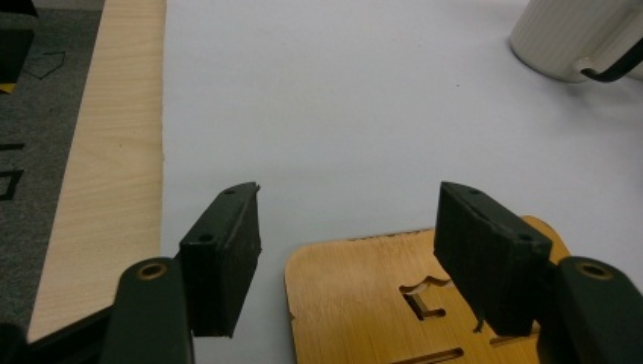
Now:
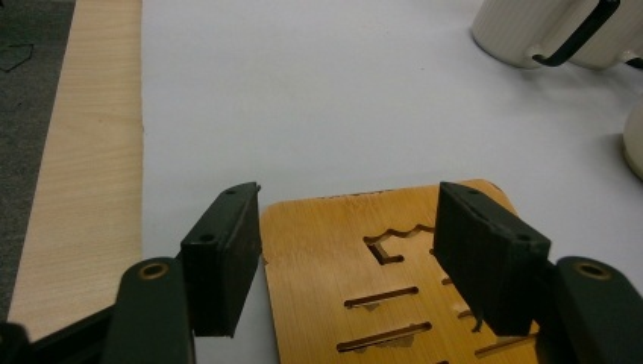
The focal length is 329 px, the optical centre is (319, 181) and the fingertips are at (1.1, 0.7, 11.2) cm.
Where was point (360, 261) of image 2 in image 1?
[396, 316]
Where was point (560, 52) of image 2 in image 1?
[615, 67]
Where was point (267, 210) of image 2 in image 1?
[294, 254]
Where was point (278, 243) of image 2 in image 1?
[306, 294]
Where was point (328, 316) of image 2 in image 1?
out of view
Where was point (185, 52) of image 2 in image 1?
[208, 70]
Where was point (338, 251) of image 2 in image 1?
[372, 303]
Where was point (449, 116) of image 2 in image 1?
[488, 138]
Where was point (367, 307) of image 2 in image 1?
out of view
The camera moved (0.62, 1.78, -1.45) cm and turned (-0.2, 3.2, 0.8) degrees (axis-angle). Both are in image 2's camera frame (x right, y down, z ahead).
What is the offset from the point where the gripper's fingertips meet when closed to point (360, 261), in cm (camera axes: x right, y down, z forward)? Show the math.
Same point in image 1: (396, 316)
Lens distortion: small
Without the rotation = (396, 316) rotated by (0.2, -3.2, -0.8) degrees = (379, 312)
Parallax in y = 312 - 261 = 51 px
Pixels from centre = 312 - 181 = 131 px
Depth = (focal length * move down - pixels from centre * move ahead) / parallax = (329 * 1.78 - 131 * (-1.45)) / 51 = (585.62 - (-189.95)) / 51 = 775.57 / 51 = 15.2 cm
Right of the camera = (x - centre x) * depth / focal length = (360 - 319) * 15.2 / 329 = 1.9 cm
Down from the camera = (y - centre y) * depth / focal length = (261 - 181) * 15.2 / 329 = 3.7 cm
Offset = (right, down, depth) - fingertips = (1.9, 3.7, 15.2) - (1.1, 0.7, 11.2) = (0.8, 3.0, 4.0) cm
If I closed now, would that point be between the fingertips? no
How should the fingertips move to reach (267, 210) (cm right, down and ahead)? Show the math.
Same point in image 1: (294, 254)
Lens distortion: small
Without the rotation = (294, 254) rotated by (0.2, -3.2, -0.8) degrees = (276, 254)
Parallax in y = 254 - 210 = 44 px
Pixels from centre = 254 - 181 = 73 px
Depth = (focal length * move down - pixels from centre * move ahead) / parallax = (329 * 1.78 - 73 * (-1.45)) / 44 = (585.62 - (-105.85)) / 44 = 691.47 / 44 = 15.7 cm
Right of the camera = (x - centre x) * depth / focal length = (267 - 319) * 15.7 / 329 = -2.5 cm
Down from the camera = (y - centre y) * depth / focal length = (210 - 181) * 15.7 / 329 = 1.4 cm
Offset = (right, down, depth) - fingertips = (-2.5, 1.4, 15.7) - (1.1, 0.7, 11.2) = (-3.6, 0.7, 4.5) cm
If I closed now, would that point be between the fingertips? no
